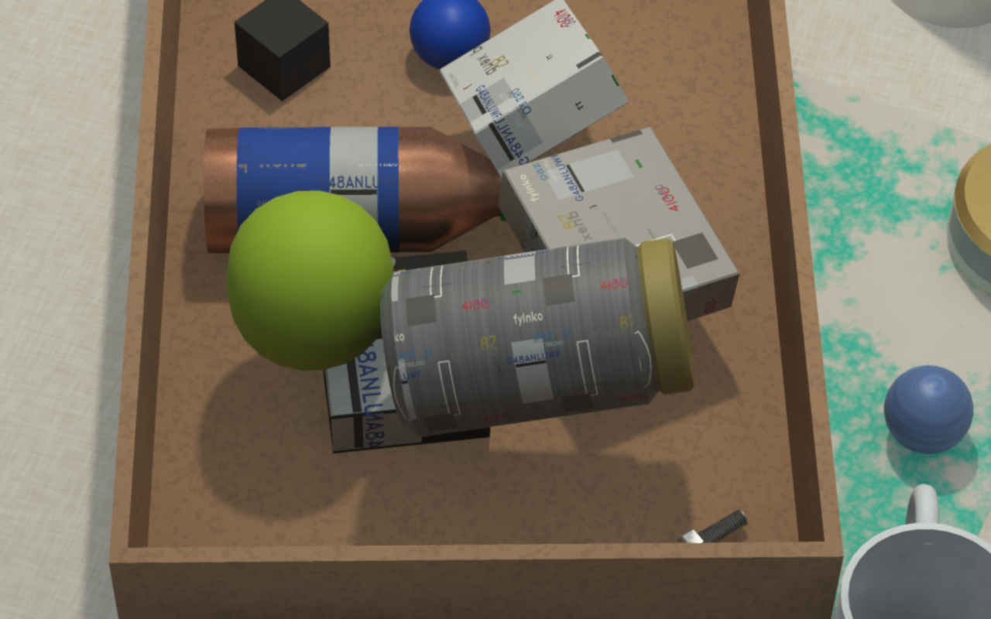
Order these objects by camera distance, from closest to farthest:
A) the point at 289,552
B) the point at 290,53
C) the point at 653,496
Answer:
1. the point at 289,552
2. the point at 653,496
3. the point at 290,53

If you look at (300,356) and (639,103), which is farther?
(639,103)

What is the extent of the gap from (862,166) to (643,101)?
0.366 ft

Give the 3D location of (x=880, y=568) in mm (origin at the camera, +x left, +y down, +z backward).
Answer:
(-160, 108, -1221)

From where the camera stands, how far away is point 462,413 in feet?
4.037

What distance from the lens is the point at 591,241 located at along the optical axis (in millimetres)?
1309

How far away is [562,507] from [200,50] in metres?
0.321

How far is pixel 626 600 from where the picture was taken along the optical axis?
4.018 feet

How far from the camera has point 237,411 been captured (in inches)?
52.23

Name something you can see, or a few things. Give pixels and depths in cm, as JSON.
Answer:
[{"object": "bolt", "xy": [716, 529], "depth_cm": 128.1}, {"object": "cube", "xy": [282, 46], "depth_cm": 141.6}]

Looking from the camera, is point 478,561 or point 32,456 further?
point 32,456

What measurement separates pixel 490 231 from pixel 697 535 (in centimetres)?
20.0

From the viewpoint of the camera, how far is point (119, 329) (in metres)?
1.357

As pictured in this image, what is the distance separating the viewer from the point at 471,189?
4.428 feet

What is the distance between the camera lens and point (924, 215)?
1404 mm

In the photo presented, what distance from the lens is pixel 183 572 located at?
1200mm

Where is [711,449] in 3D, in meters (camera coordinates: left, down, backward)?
(-0.097, 0.063, -1.318)

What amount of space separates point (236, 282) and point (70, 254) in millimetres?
150
